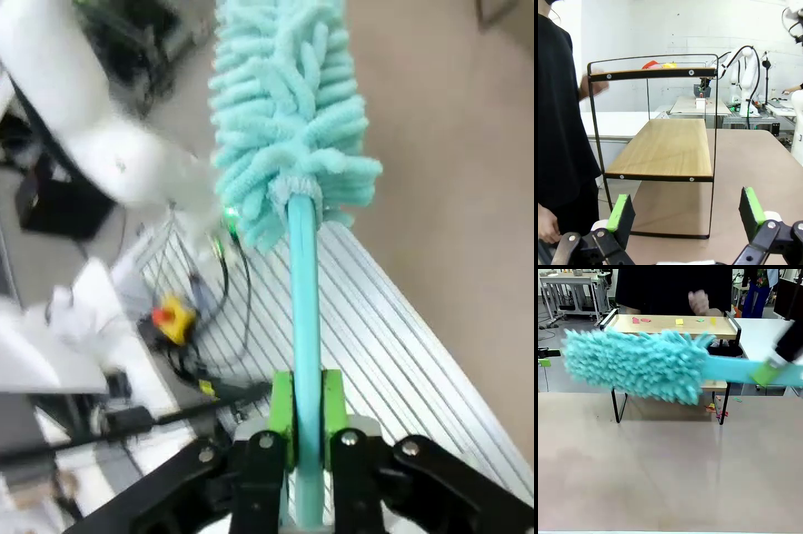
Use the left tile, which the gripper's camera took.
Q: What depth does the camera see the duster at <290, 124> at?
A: Around 5.5 inches.
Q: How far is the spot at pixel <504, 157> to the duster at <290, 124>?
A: About 19.5 inches.
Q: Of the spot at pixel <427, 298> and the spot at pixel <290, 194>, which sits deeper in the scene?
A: I think the spot at pixel <427, 298>.
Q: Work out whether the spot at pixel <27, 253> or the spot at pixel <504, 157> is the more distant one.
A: The more distant is the spot at pixel <27, 253>.
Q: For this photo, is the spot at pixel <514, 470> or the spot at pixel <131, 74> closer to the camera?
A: The spot at pixel <514, 470> is closer to the camera.
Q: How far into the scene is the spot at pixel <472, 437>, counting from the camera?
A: Its depth is about 20.0 inches.
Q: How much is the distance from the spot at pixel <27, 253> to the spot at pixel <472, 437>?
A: roughly 124.5 inches
